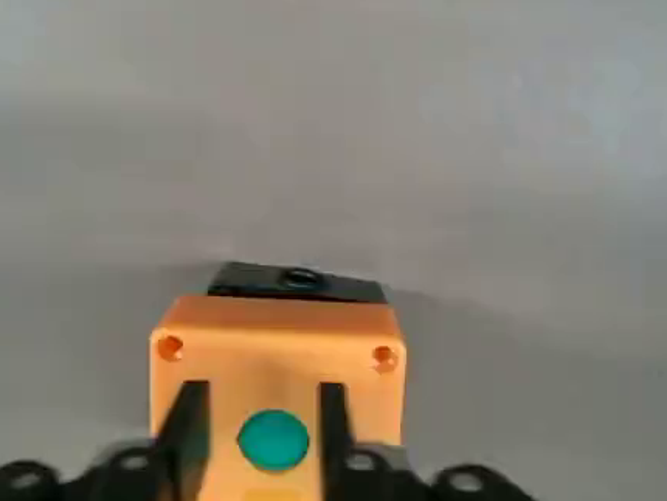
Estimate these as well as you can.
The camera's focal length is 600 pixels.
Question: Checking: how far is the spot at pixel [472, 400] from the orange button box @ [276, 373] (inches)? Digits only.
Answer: 4.9

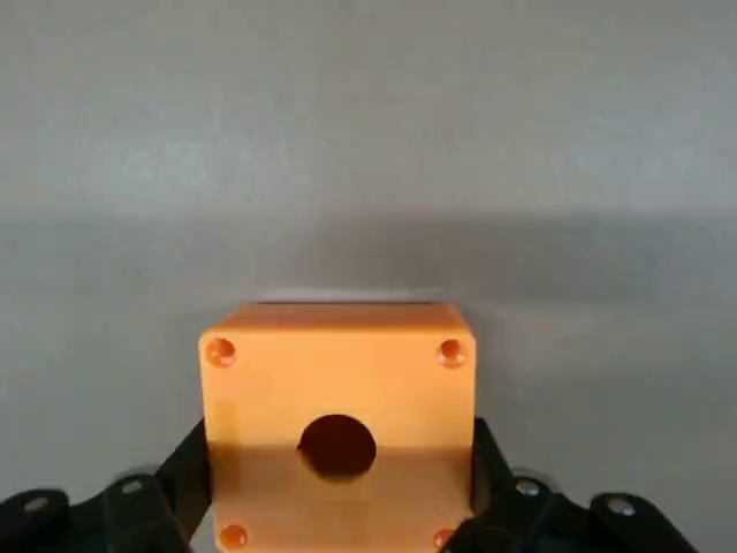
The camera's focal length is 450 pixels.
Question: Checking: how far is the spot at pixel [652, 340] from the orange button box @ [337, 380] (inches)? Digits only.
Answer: 4.6

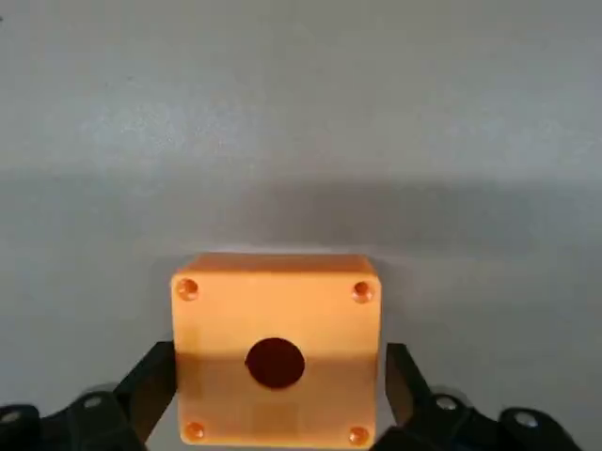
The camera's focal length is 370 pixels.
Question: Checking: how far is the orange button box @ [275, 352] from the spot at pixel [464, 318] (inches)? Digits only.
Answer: 3.6

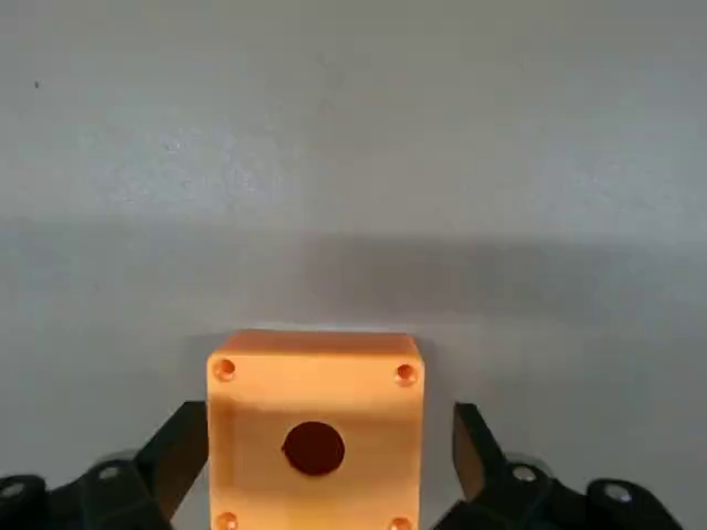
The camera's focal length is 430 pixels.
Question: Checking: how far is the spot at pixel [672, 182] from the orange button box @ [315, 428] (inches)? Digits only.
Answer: 6.9

